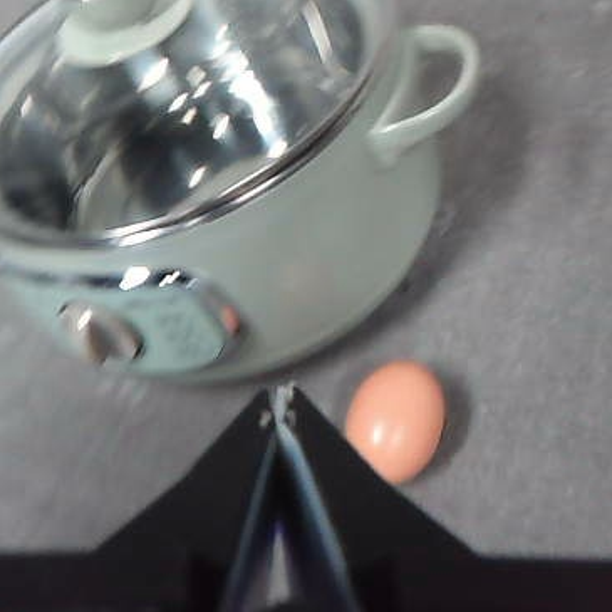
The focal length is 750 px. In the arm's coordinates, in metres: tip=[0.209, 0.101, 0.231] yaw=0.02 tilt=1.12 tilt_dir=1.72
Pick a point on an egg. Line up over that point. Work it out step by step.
Egg: pixel (396, 418)
Where the gripper would land: below the image
Offset right in the image ≈ 0.006 m
Offset up in the image ≈ 0.102 m
Image right, in the arm's axes = (cos(yaw), sin(yaw)) = (cos(0.02), sin(0.02)) = (1.000, 0.020)
Image up, in the arm's axes = (-sin(yaw), cos(yaw)) = (-0.020, 1.000)
Move = offset right × image right + offset up × image up = 0.006 × (1.000, 0.020) + 0.102 × (-0.020, 1.000) = (0.004, 0.102) m
Target = tip + move = (0.209, 0.101) + (0.004, 0.102) = (0.213, 0.203) m
Length of the move = √(0.004² + 0.102²) = 0.102 m
Lined up before the move (within 0.02 m)? 0.102 ≥ 0.02, so no
